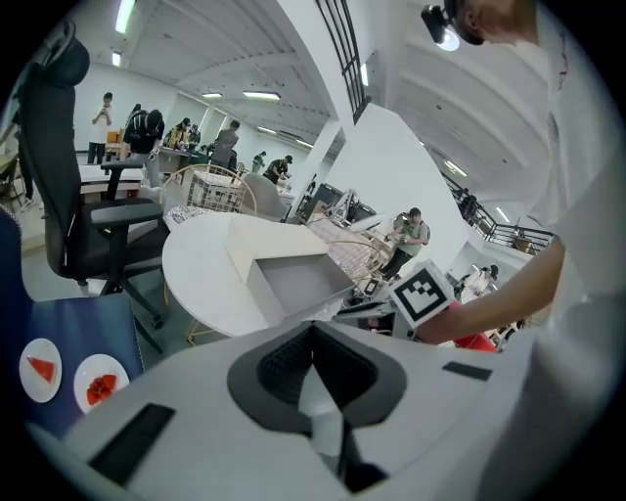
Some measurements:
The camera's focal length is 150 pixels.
distance camera to pixel [263, 136]	16.6 feet
distance camera to pixel [433, 302]	0.5 feet
distance camera to pixel [270, 152]	17.0 feet
distance camera to pixel [391, 184]	10.3 feet
distance camera to pixel [392, 124]	9.0 feet
